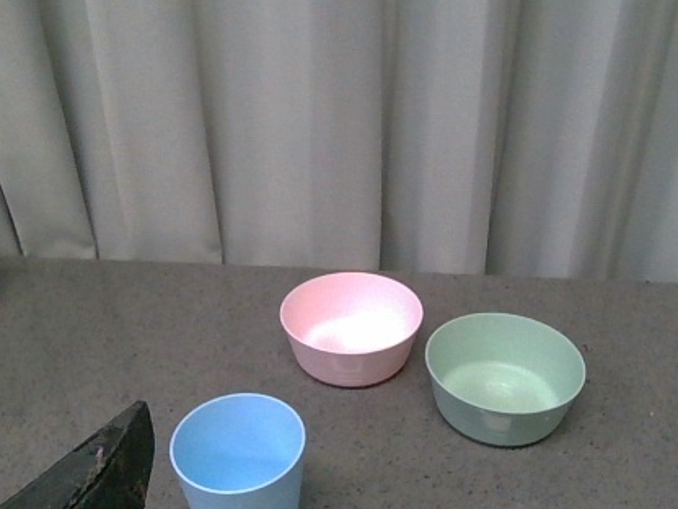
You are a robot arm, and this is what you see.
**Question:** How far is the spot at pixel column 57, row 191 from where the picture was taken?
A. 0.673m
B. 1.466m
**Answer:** A

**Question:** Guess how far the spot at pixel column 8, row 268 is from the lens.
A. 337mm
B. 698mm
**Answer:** B

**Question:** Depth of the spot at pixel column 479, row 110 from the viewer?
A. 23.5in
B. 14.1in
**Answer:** A

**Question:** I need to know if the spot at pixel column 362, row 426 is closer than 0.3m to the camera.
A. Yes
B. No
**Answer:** B

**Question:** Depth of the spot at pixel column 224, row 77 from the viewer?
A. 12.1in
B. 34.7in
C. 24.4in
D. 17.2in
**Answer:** C

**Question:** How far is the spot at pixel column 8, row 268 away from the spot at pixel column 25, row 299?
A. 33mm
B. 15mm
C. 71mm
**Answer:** C

